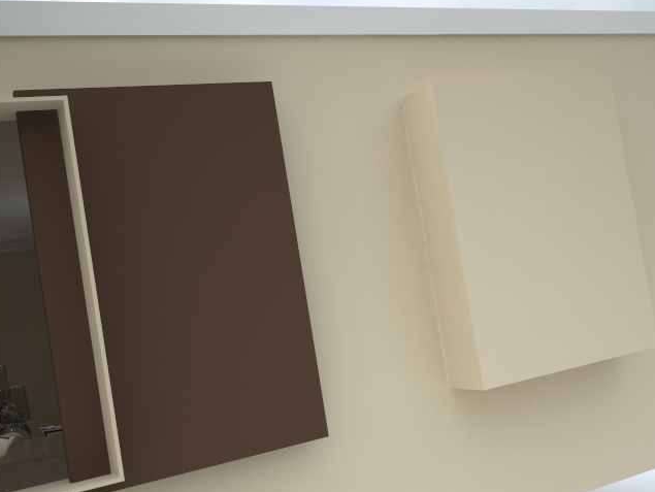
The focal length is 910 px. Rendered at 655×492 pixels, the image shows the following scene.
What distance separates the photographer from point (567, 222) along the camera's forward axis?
4.18 metres

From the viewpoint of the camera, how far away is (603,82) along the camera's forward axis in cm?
438

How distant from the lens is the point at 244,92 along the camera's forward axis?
3743mm

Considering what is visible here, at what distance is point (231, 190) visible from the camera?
145 inches

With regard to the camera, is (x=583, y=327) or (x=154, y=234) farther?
(x=583, y=327)

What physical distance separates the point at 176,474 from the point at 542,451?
70.8 inches

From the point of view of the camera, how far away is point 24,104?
329 cm

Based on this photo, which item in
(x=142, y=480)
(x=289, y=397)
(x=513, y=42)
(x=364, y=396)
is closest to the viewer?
(x=142, y=480)

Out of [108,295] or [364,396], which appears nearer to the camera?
[108,295]

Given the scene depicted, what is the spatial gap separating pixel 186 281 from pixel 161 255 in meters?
0.14

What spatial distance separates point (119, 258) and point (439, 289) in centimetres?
144

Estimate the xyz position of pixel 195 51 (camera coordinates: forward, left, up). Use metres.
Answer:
(3.81, 0.54, 0.80)

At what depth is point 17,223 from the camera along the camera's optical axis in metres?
9.80

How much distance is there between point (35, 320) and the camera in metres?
11.6

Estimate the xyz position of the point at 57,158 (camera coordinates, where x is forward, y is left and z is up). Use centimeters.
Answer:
(341, 98, 32)

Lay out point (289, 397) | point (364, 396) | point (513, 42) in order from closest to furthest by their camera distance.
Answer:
point (289, 397) → point (364, 396) → point (513, 42)

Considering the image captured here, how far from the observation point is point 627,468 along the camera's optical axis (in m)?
4.52

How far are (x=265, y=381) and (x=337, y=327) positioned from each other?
452mm

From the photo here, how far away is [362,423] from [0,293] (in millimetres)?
8553

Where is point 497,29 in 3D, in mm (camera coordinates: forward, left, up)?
(4471, -844, 1077)

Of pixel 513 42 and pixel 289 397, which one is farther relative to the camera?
pixel 513 42

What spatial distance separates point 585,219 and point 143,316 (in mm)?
2080

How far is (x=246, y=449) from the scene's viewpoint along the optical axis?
357 cm
